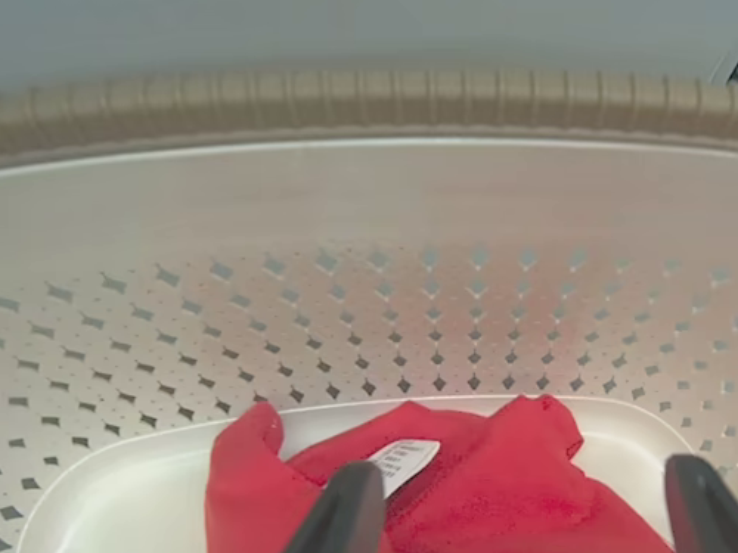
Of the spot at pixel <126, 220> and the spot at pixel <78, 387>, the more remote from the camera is the spot at pixel <78, 387>.
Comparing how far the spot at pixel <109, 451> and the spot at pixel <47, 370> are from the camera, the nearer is the spot at pixel <47, 370>.
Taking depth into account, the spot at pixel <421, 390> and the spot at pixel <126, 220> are 0.091 meters apart.
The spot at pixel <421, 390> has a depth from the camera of 0.202 meters.
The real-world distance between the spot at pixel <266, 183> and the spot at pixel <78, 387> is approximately 0.094 meters.
